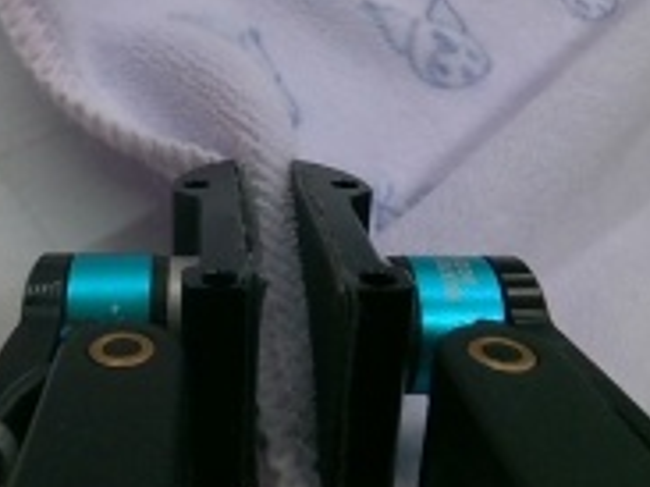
From the lens, the spot at pixel x=211, y=417 is about 80 mm away.
The depth at the spot at pixel x=317, y=154 is 124 mm.
The Euclidean distance from the spot at pixel x=577, y=179 to the spot at pixel x=282, y=232 measures 72 mm.
